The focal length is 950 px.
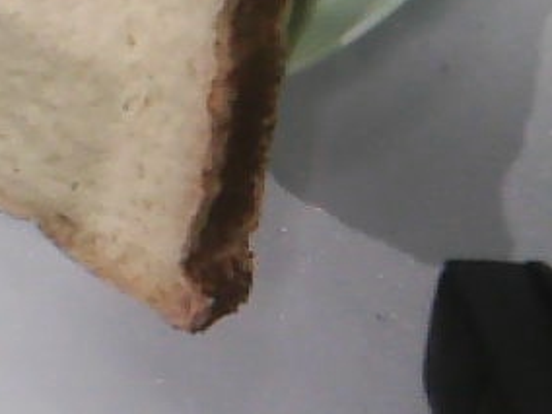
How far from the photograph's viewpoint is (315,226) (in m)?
0.178

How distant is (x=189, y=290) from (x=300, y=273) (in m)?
0.039

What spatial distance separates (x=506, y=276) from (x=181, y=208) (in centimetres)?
5.6

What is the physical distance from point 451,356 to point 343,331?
7.9 centimetres

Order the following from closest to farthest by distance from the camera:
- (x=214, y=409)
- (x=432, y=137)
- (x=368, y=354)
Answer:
(x=432, y=137), (x=368, y=354), (x=214, y=409)

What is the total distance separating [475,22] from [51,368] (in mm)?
140

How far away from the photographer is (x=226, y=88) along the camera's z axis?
136 mm

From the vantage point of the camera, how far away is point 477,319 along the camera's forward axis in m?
0.100

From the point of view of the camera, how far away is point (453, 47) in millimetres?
151

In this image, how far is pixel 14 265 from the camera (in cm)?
23.2

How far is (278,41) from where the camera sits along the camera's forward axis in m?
0.137

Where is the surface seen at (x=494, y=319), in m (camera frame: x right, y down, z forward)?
(0.022, 0.011, 0.100)

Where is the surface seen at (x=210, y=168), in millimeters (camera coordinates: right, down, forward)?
(-10, -6, 141)

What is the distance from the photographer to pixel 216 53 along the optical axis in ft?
0.440

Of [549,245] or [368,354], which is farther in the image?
[368,354]

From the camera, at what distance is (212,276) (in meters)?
0.149

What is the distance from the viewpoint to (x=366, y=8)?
0.145m

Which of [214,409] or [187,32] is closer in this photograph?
[187,32]

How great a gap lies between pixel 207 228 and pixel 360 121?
0.036 m

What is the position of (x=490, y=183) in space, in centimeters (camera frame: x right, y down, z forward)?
(3.4, -0.4, 15.6)

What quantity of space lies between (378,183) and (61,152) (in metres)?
0.055

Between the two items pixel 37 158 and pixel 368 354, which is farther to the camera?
pixel 368 354

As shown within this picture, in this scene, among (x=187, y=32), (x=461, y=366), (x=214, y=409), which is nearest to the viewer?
(x=461, y=366)
